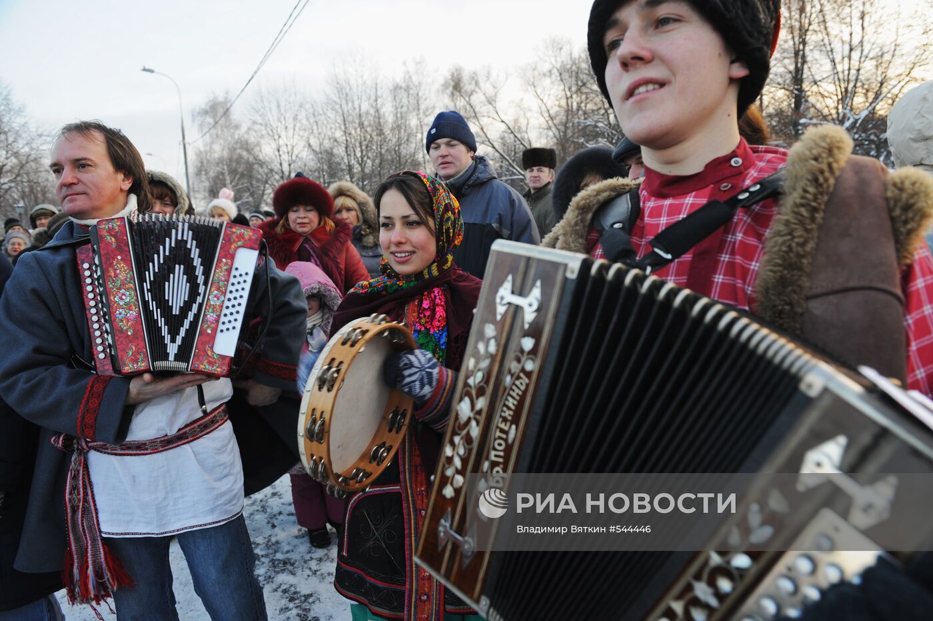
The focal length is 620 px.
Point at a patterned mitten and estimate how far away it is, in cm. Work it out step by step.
Pixel: (412, 374)
Endpoints: (385, 359), (435, 386)
Size in pixels = √((435 − 385)² + (386 − 359)²) = 57 px
Real size ≈ 11.8 cm
Distance from the camera = focal length × real size ÷ size in pixels = 620 × 11.8 ÷ 57 = 128.4 cm
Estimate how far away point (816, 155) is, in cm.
94.6
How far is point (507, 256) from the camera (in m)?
1.06
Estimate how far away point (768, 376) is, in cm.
85.4
